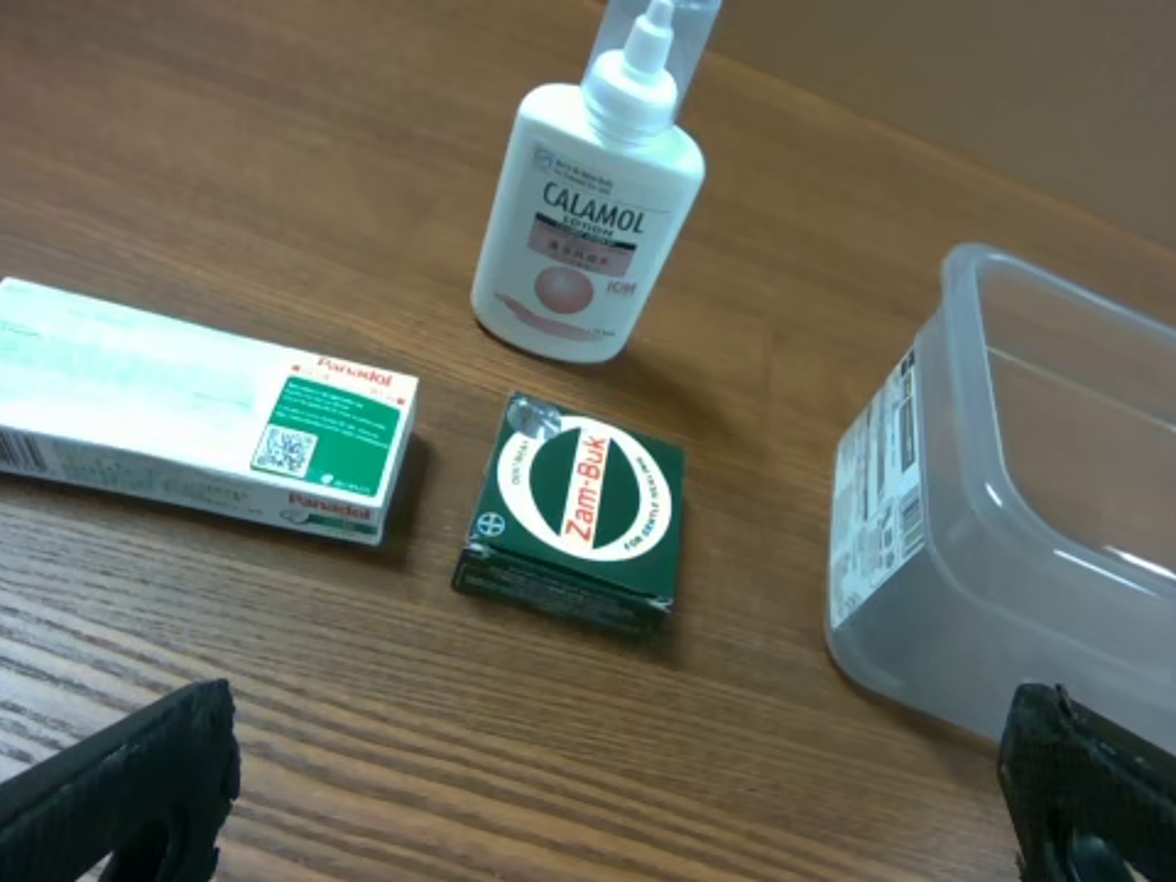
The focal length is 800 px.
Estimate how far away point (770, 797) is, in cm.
22.8
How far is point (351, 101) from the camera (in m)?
0.38
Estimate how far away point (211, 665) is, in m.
0.20
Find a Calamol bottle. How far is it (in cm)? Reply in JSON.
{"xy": [584, 209], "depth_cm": 25.4}
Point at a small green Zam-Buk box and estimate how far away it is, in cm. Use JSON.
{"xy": [572, 501], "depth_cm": 23.8}
